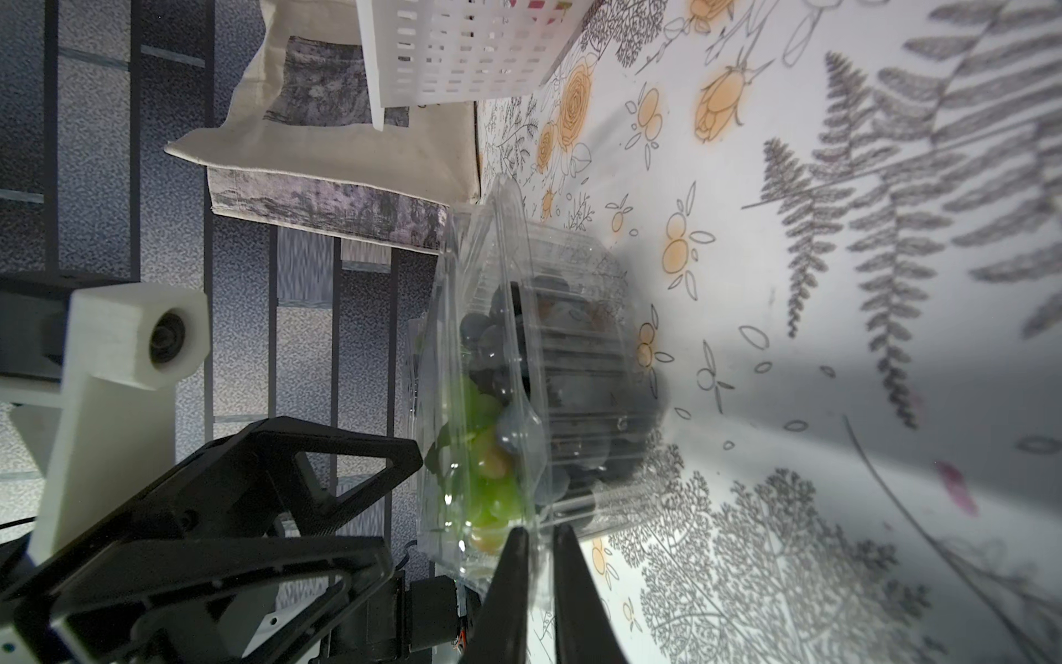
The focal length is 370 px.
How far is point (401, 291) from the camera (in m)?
0.685
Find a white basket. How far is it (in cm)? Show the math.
Location: (448, 51)
Opposite edges: (365, 64), (557, 64)
Span in the image = 557 - 365 = 192 px
Actual span ≈ 10.9 cm
Depth = focal length · actual span / span in the image = 370 · 10.9 / 192 = 21.0 cm
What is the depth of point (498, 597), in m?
0.070
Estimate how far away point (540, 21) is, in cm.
18.6
